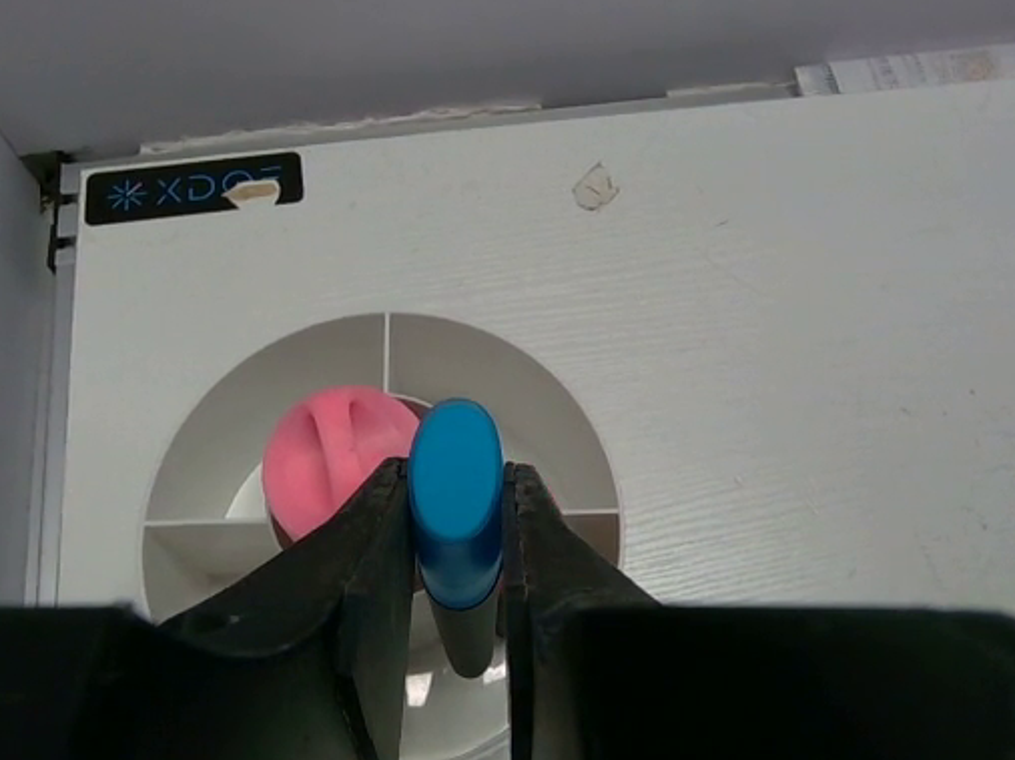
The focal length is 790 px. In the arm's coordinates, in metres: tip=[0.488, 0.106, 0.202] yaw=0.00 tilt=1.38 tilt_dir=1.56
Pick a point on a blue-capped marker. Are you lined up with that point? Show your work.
Blue-capped marker: pixel (458, 486)
Going straight down, the gripper lands at: (460, 481)
Offset right in the image: about 0.000 m
Offset up in the image: about -0.009 m
Image right, in the arm's axes = (cos(yaw), sin(yaw)) = (cos(0.00), sin(0.00)) = (1.000, 0.000)
Image up, in the arm's axes = (-sin(yaw), cos(yaw)) = (0.000, 1.000)
Move = offset right * image right + offset up * image up = 0.000 * (1.000, 0.000) + (-0.009) * (0.000, 1.000) = (0.000, -0.009) m
Target = tip + move = (0.488, 0.106) + (0.000, -0.009) = (0.488, 0.097) m
Distance to move = sqrt(0.000^2 + (-0.009)^2) = 0.009 m
Lined up (within 0.02 m)? 0.009 < 0.02, so yes
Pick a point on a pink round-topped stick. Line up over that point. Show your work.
Pink round-topped stick: pixel (337, 456)
Going straight down, the gripper lands at: (460, 481)
Offset right in the image: about -0.028 m
Offset up in the image: about 0.017 m
Image right, in the arm's axes = (cos(yaw), sin(yaw)) = (cos(0.00), sin(0.00)) = (1.000, 0.000)
Image up, in the arm's axes = (-sin(yaw), cos(yaw)) = (0.000, 1.000)
Move = offset right * image right + offset up * image up = -0.028 * (1.000, 0.000) + 0.017 * (0.000, 1.000) = (-0.028, 0.017) m
Target = tip + move = (0.488, 0.106) + (-0.028, 0.017) = (0.460, 0.123) m
Distance to move = sqrt((-0.028)^2 + 0.017^2) = 0.033 m
Lined up already (within 0.02 m)? 0.033 >= 0.02, so no
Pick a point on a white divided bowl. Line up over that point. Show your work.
White divided bowl: pixel (544, 396)
Going straight down, the gripper lands at: (460, 481)
Offset right in the image: about 0.029 m
Offset up in the image: about 0.073 m
Image right, in the arm's axes = (cos(yaw), sin(yaw)) = (cos(0.00), sin(0.00)) = (1.000, 0.000)
Image up, in the arm's axes = (-sin(yaw), cos(yaw)) = (0.000, 1.000)
Move = offset right * image right + offset up * image up = 0.029 * (1.000, 0.000) + 0.073 * (0.000, 1.000) = (0.029, 0.073) m
Target = tip + move = (0.488, 0.106) + (0.029, 0.073) = (0.517, 0.179) m
Distance to move = sqrt(0.029^2 + 0.073^2) = 0.079 m
Lined up already (within 0.02 m)? 0.079 >= 0.02, so no
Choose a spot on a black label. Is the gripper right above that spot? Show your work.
Black label: pixel (193, 191)
Going straight down, the gripper lands at: (460, 481)
Offset right in the image: about -0.143 m
Offset up in the image: about 0.231 m
Image right, in the arm's axes = (cos(yaw), sin(yaw)) = (cos(0.00), sin(0.00)) = (1.000, 0.000)
Image up, in the arm's axes = (-sin(yaw), cos(yaw)) = (0.000, 1.000)
Move = offset right * image right + offset up * image up = -0.143 * (1.000, 0.000) + 0.231 * (0.000, 1.000) = (-0.143, 0.231) m
Target = tip + move = (0.488, 0.106) + (-0.143, 0.231) = (0.345, 0.337) m
Distance to move = sqrt((-0.143)^2 + 0.231^2) = 0.272 m
Lined up (within 0.02 m)? 0.272 >= 0.02, so no
